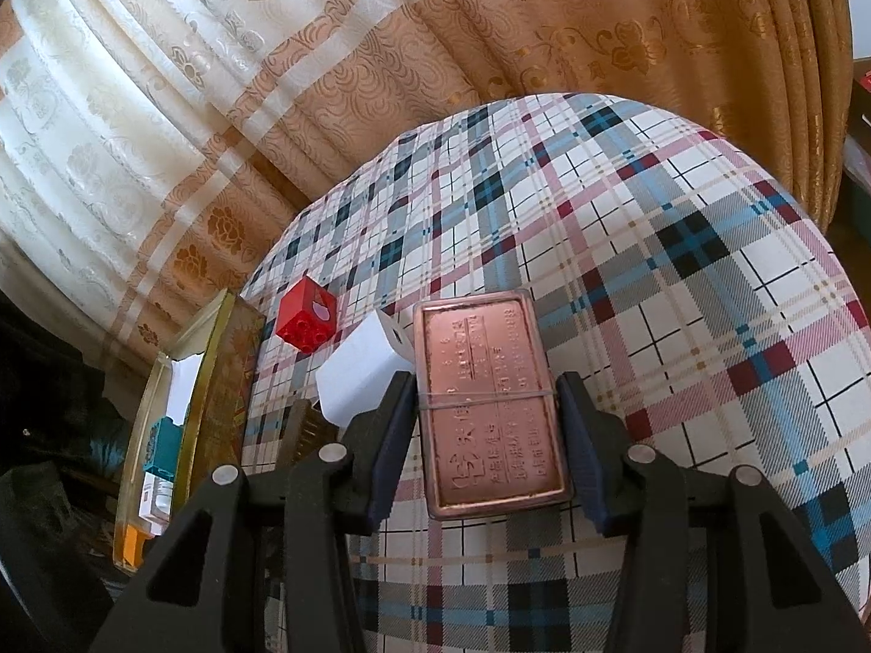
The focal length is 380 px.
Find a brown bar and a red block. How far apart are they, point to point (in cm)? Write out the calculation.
Brown bar: at (491, 440), depth ≈ 10.1 cm
Red block: at (308, 308), depth ≈ 22.5 cm
Difference across the image ≈ 11.9 cm
Depth difference = 22.5 - 10.1 = 12.4 cm
Distance = √(difference across the image² + depth difference²) = √(11.9² + 12.4²) = 17.2 cm
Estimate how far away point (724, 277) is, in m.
0.107
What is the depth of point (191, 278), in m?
0.579
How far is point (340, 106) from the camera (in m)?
0.378
